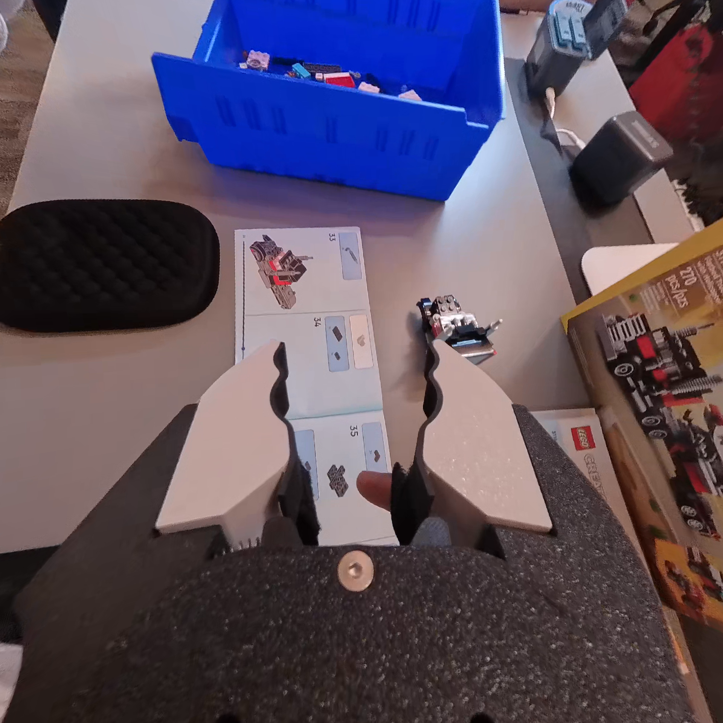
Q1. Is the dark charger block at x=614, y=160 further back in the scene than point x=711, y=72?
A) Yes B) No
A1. B

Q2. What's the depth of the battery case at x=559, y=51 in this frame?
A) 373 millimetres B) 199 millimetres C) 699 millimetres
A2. A

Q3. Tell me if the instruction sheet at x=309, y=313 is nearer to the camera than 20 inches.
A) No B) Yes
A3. B

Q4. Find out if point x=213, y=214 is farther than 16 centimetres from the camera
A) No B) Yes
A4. B

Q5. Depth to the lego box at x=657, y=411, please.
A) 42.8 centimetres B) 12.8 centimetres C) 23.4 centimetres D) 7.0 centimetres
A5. C

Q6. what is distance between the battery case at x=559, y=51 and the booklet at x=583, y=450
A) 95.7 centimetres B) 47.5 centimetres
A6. B

